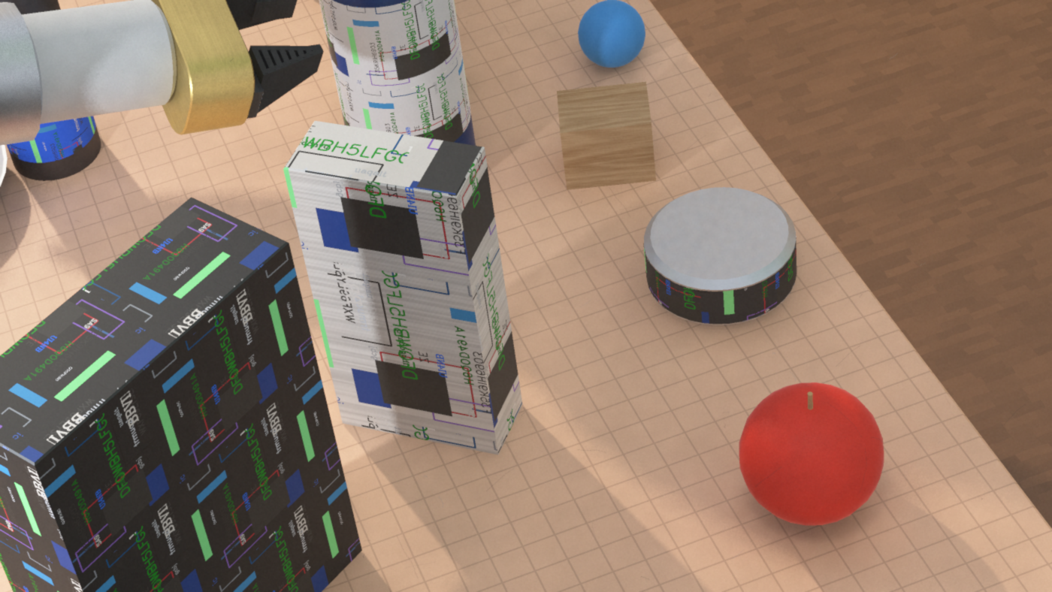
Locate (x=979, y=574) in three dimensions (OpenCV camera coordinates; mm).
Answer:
(222, 137, 1064)

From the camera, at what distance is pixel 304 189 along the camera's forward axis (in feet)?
3.483

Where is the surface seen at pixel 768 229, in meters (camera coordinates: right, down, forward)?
(0.135, -0.037, 1.209)

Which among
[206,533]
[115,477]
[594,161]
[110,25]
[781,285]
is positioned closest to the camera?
[115,477]

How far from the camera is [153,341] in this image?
3.047ft

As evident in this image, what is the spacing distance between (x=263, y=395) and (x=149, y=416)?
7.5cm

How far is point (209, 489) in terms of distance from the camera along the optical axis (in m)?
0.987

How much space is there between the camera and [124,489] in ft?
3.073

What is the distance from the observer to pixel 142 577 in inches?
38.20

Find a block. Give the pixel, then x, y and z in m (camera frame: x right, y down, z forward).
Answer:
(606, 135), at (0.048, -0.094, 1.277)

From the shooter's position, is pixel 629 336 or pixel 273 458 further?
pixel 629 336

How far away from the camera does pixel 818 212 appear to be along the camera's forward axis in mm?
2253

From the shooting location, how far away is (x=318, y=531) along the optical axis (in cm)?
107.4

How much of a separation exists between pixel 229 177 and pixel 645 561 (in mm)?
409

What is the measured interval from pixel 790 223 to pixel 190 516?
40.3 cm

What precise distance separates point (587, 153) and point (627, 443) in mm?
212

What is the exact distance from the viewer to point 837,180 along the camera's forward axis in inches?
90.01

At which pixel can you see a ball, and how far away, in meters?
(612, 33), 1.355 meters

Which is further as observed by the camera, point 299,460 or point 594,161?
point 594,161
